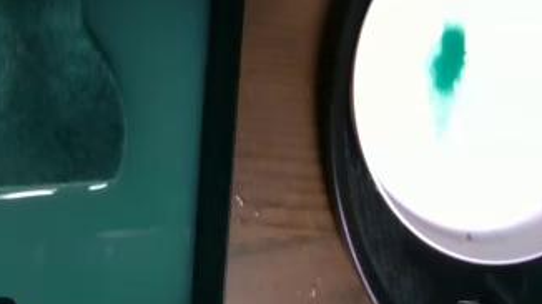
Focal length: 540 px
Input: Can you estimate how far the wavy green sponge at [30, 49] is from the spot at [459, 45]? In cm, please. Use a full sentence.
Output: Between the spot at [459, 45] and the wavy green sponge at [30, 49], the distance is 21.6cm.
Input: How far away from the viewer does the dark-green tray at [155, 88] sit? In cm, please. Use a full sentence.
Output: From the viewpoint of this photo, the dark-green tray at [155, 88] is 25.0cm away.
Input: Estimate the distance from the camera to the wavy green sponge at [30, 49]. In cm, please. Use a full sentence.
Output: The camera depth at the wavy green sponge at [30, 49] is 22.7cm.
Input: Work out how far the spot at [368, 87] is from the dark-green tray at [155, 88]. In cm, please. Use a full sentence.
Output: The segment joining the spot at [368, 87] and the dark-green tray at [155, 88] has a length of 10.7cm.
